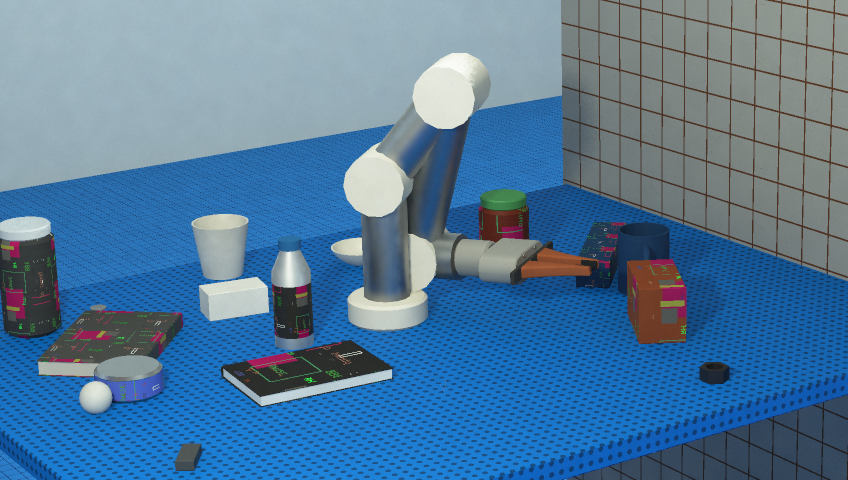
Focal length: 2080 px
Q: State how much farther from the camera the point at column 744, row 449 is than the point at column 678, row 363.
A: roughly 1.8 feet
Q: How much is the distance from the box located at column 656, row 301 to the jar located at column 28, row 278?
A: roughly 2.7 feet
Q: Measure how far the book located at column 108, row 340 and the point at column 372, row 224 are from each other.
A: roughly 1.2 feet
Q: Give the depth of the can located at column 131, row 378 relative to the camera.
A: roughly 8.4 feet
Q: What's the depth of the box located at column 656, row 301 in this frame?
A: roughly 8.8 feet
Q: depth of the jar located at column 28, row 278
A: roughly 9.1 feet
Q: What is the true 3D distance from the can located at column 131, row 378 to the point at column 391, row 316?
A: roughly 1.3 feet
